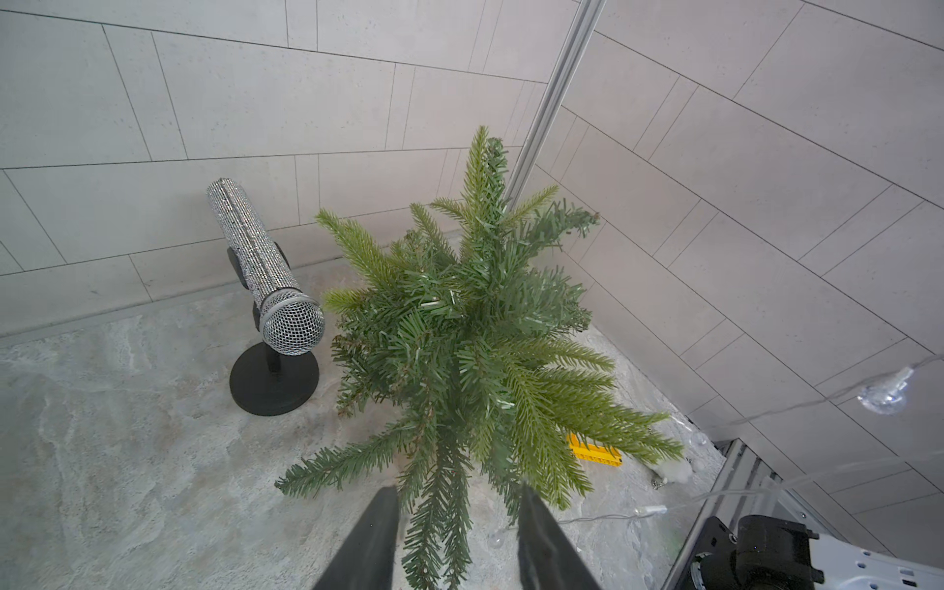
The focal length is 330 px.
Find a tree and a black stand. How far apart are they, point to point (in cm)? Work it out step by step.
Tree: at (454, 345), depth: about 24.8 cm
Black stand: at (273, 382), depth: about 45.7 cm
Gap in the image plane: about 26.3 cm
Depth gap = 45.7 - 24.8 = 20.9 cm
Distance = sqrt(gap in the image plane^2 + depth gap^2) = sqrt(26.3^2 + 20.9^2) = 33.6 cm
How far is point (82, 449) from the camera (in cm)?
36.4
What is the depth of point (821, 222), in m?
0.50
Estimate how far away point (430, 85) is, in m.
0.57
